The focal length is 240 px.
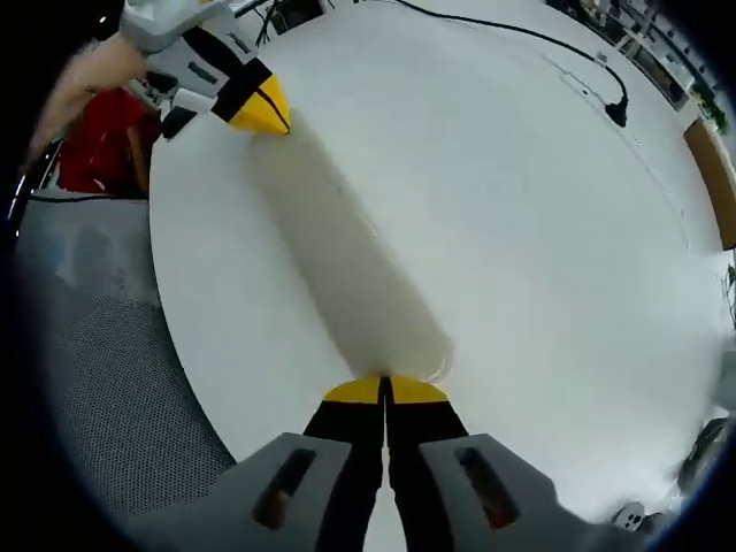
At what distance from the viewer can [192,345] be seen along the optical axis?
172mm

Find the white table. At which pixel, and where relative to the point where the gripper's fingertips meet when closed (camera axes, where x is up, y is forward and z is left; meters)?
(495, 207), offset (0.099, 0.029, -0.071)

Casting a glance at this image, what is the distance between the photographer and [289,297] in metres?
0.167

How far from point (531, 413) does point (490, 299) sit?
3.58 inches

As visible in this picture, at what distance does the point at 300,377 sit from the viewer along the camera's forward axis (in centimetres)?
15.4

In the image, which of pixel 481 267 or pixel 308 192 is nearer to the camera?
pixel 481 267

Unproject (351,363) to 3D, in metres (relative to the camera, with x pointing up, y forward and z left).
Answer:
(-0.062, 0.150, 0.019)

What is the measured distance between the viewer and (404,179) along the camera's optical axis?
0.171 metres

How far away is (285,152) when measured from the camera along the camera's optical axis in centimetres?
19.5

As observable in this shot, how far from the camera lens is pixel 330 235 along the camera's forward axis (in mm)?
169

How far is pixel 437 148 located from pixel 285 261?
146mm

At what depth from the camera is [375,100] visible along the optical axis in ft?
0.636

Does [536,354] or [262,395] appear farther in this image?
[262,395]

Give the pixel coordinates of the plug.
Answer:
(616,112)

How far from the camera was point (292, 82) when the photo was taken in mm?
225

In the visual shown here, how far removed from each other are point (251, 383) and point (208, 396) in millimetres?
62

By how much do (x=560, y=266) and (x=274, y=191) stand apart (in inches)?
9.23

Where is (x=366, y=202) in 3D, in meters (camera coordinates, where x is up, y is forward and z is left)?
(0.047, 0.171, 0.010)

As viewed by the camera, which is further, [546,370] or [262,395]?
[262,395]
